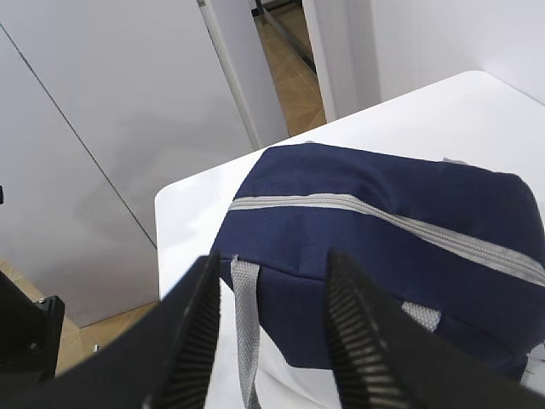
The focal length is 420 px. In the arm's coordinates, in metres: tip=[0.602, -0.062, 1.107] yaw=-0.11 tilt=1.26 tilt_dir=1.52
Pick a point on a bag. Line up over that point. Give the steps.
Bag: at (445, 234)
Going straight down, the gripper lands: below the image
Offset right in the image ≈ 0.091 m
Offset up in the image ≈ 0.096 m
Image right, in the arm's axes = (cos(yaw), sin(yaw)) = (cos(-0.11), sin(-0.11)) = (0.994, -0.110)
Image up, in the arm's axes = (-sin(yaw), cos(yaw)) = (0.110, 0.994)
Move = offset right · image right + offset up · image up = 0.091 · (0.994, -0.110) + 0.096 · (0.110, 0.994) = (0.101, 0.085) m
New position = tip + move = (0.602, -0.062) + (0.101, 0.085) = (0.703, 0.023) m
Distance to move = √(0.101² + 0.085²) = 0.132 m
Already lined up (within 0.02 m)? 0.132 ≥ 0.02, so no
